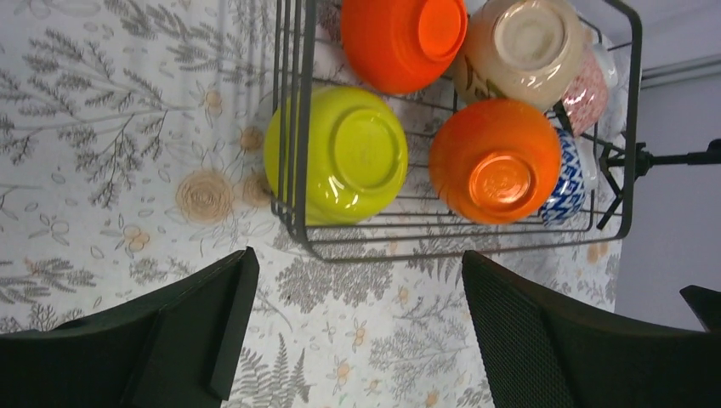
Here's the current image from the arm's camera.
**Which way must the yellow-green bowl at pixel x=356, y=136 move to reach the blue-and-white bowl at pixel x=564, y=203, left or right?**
Right

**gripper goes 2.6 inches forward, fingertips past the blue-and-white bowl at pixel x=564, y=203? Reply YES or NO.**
NO

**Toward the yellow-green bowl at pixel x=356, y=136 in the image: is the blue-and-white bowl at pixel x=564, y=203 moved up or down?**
Up

